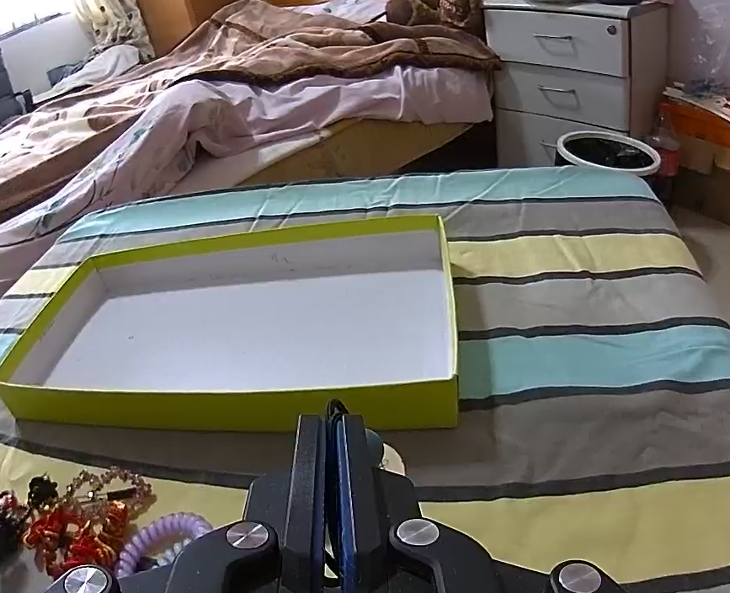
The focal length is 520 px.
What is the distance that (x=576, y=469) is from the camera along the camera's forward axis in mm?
208

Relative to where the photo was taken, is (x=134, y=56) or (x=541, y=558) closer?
(x=541, y=558)

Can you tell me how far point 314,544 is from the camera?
0.260 ft

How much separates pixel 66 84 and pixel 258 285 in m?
2.643

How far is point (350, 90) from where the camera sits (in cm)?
105.7

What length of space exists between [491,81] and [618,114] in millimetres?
358

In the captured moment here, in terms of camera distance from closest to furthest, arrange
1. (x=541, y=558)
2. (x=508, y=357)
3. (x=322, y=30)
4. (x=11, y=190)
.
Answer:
(x=541, y=558) → (x=508, y=357) → (x=11, y=190) → (x=322, y=30)

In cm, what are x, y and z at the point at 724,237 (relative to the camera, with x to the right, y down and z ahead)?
(96.9, -15.7, 114.3)

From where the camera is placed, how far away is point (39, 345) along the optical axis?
1.025 feet

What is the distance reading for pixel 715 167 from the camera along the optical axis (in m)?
1.123

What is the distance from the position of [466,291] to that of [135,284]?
0.253 meters

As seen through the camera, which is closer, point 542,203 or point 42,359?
point 42,359

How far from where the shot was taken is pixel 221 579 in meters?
0.064

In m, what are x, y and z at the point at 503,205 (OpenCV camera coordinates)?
(0.111, -0.072, 0.400)

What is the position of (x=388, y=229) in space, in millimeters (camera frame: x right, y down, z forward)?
(16, -45, 347)

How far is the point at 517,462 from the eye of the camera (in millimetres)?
218

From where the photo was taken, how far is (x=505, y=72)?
1.235 m

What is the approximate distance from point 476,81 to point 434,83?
0.147m

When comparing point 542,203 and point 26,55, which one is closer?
point 542,203

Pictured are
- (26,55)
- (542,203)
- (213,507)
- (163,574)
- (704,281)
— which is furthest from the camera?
(26,55)

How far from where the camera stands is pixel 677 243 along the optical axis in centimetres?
32.9

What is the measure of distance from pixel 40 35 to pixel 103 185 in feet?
7.984

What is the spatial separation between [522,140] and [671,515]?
1289mm
